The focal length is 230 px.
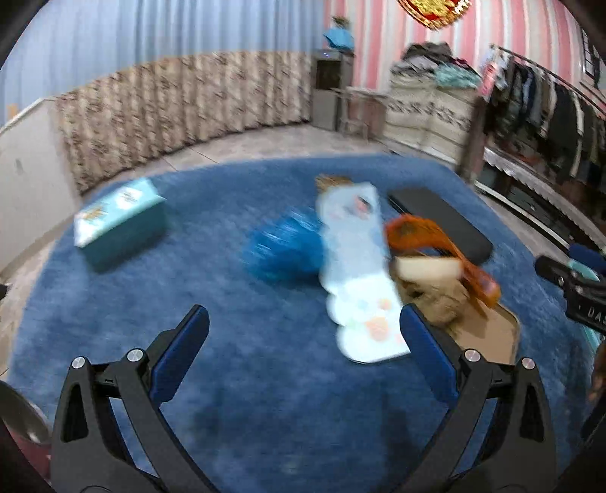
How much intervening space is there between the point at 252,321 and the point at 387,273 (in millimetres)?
112

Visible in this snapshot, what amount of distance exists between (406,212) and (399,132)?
1.95m

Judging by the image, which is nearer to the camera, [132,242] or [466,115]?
[132,242]

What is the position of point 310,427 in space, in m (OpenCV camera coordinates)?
(0.004, 0.112, 0.108)

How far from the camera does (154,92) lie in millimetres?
1392

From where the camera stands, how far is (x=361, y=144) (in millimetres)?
2166

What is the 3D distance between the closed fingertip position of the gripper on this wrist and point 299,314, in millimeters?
46

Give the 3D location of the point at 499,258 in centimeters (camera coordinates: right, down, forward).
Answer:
(24.9, 2.1, 21.9)

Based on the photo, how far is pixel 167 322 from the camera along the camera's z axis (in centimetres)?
15.4

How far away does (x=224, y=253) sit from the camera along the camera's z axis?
0.708 feet

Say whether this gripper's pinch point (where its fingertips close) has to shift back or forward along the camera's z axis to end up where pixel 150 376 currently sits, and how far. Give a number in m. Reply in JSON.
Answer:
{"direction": "back", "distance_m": 0.076}

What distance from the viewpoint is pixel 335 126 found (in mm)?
2475

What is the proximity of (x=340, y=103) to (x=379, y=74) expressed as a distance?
0.59m

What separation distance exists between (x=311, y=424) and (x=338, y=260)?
122mm

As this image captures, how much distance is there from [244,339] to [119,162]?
2230mm

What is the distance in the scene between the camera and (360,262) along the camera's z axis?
181 mm

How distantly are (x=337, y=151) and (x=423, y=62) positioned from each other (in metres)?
1.14

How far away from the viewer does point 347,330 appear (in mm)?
152

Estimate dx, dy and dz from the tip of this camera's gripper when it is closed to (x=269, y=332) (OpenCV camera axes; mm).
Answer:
(-24, 31, 28)

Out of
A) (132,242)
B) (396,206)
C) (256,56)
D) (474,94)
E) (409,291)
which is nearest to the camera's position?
(409,291)

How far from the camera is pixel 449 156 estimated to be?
1.58 meters

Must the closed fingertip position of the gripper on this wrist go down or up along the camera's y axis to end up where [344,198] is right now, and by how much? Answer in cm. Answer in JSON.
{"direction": "up", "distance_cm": 7.0}

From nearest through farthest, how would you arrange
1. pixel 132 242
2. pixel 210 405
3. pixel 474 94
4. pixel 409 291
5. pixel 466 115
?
pixel 210 405 < pixel 409 291 < pixel 132 242 < pixel 474 94 < pixel 466 115

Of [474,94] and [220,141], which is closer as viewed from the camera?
[474,94]

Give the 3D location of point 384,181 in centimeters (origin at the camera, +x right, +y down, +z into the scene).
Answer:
(12.2, -8.9, 32.8)

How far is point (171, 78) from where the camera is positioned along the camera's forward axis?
4.667 ft

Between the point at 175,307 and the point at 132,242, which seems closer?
the point at 175,307
